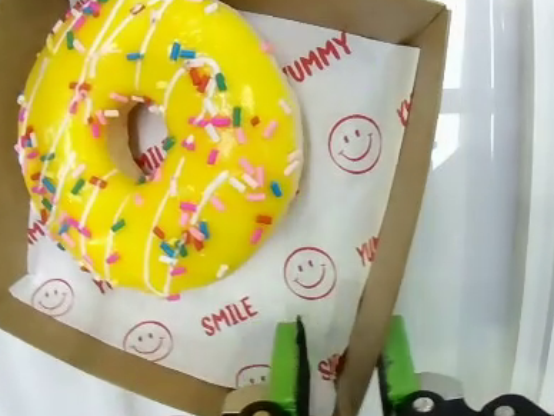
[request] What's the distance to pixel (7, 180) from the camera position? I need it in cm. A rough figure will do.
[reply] 16
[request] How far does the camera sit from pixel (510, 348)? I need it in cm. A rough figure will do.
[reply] 14
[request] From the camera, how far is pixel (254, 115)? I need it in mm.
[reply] 131
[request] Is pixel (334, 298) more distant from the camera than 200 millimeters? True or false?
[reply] False
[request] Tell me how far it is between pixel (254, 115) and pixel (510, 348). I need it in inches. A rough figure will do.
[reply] 4
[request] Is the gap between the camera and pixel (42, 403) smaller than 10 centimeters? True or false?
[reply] False
